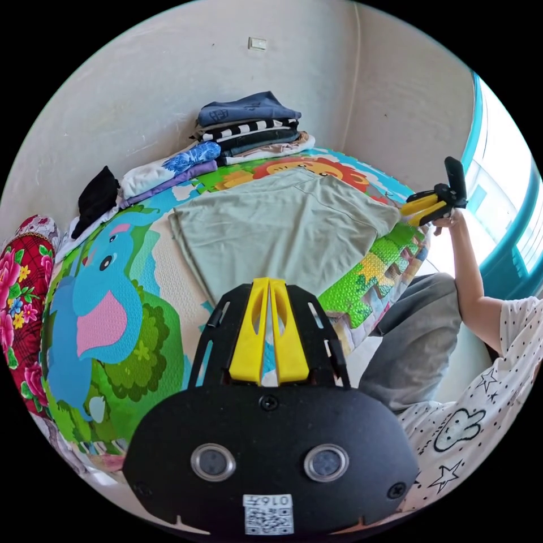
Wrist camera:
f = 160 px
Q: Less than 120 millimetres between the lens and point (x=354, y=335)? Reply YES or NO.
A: NO
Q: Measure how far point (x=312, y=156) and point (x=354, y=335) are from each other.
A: I'd say 949 millimetres.
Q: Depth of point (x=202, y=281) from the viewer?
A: Its depth is about 289 millimetres.
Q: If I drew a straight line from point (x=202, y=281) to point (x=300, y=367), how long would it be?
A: Roughly 273 millimetres.
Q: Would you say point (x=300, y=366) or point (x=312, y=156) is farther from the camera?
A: Point (x=312, y=156) is more distant.
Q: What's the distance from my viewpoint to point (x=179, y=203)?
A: Point (x=179, y=203) sits about 476 millimetres away.
